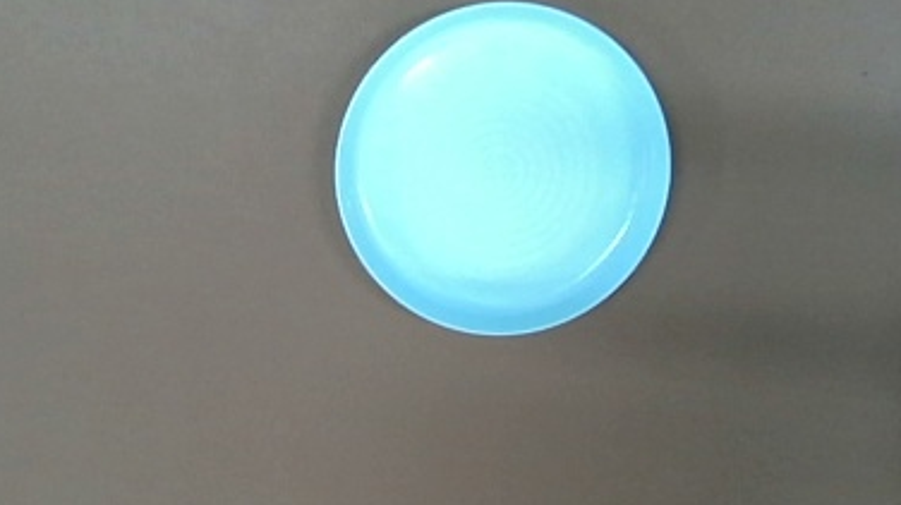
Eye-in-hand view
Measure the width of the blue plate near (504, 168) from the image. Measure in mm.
To fit around the blue plate near (504, 168), the fingers should spread 188mm.
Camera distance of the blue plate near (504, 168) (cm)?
The blue plate near (504, 168) is at a depth of 53.2cm.
